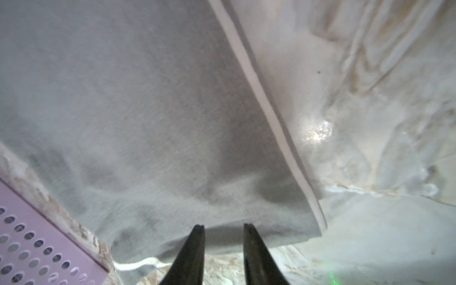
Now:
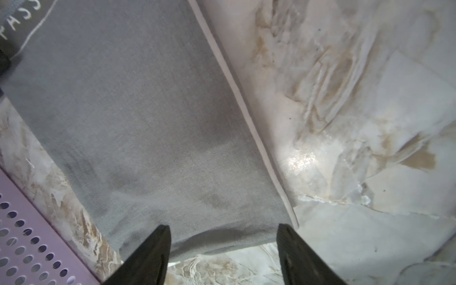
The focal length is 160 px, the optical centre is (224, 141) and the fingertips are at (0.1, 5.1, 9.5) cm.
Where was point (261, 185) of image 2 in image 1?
[273, 176]
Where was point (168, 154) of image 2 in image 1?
[141, 139]
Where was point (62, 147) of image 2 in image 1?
[19, 136]
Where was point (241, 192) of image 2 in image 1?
[246, 185]
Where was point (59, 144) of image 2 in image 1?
[15, 132]
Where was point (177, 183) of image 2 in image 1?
[159, 177]
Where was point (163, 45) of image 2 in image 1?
out of view
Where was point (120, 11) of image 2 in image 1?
out of view
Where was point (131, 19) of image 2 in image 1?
out of view
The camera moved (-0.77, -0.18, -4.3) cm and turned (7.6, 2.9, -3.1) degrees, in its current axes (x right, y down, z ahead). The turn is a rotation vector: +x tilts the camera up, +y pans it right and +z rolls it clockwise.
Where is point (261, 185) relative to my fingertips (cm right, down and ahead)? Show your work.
In image 1: (273, 176)
Lens distortion: small, but non-square pixels can throw off triangulation
Depth by eye ~ 15.3 cm
Right of the camera ~ 3.5 cm
Down from the camera ~ 3.9 cm
From the fingertips = (right, down, depth) - fingertips = (3.5, 3.9, 15.3) - (0.1, 5.1, 9.5) = (3.4, -1.2, 5.8) cm
Between the fingers? no
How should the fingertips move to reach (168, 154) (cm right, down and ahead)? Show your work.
In image 1: (141, 139)
Lens distortion: small
Without the rotation = (141, 139) rotated by (-7.6, -2.9, 3.1) degrees = (130, 156)
Shift in x = 130 - 168 = -38 px
Pixels from centre = 130 - 224 = -94 px
Depth = (focal length * move right - pixels from centre * move ahead) / shift = (160 * (-0.77) - (-94) * (-4.3)) / (-38) = (-123.2 - 404.2) / (-38) = -527.4 / (-38) = 13.9 cm
Right of the camera = (x - centre x) * depth / focal length = (168 - 224) * 13.9 / 160 = -4.9 cm
Down from the camera = (y - centre y) * depth / focal length = (154 - 141) * 13.9 / 160 = 1.1 cm
From the fingertips = (right, down, depth) - fingertips = (-4.9, 1.1, 13.9) - (0.1, 5.1, 9.5) = (-5.0, -4.0, 4.4) cm
Between the fingers? no
